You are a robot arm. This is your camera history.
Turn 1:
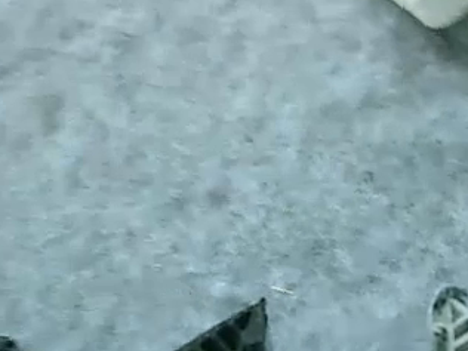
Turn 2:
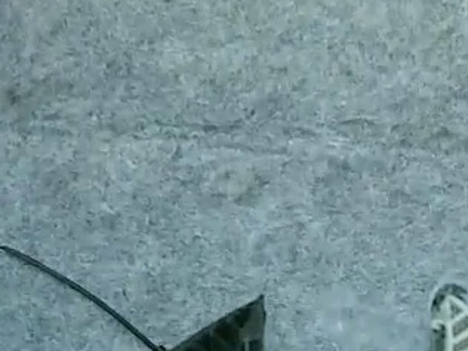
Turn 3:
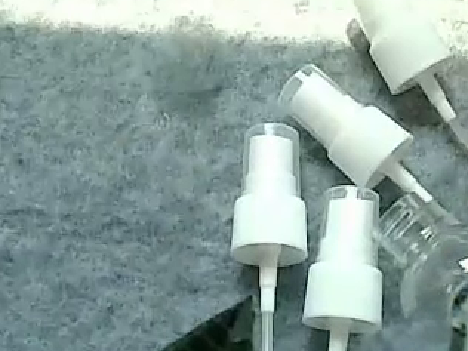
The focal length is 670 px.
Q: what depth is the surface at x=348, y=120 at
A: Roughly 8.1 inches.
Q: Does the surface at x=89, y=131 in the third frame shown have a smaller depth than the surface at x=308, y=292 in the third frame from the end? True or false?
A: False.
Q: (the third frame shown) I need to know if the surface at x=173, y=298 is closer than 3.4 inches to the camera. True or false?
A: False.
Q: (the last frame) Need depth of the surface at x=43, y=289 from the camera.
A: Roughly 8.4 inches.
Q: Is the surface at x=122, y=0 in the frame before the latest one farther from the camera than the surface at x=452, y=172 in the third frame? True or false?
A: True.
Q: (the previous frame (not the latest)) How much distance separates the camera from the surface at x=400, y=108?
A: Roughly 9.1 inches.
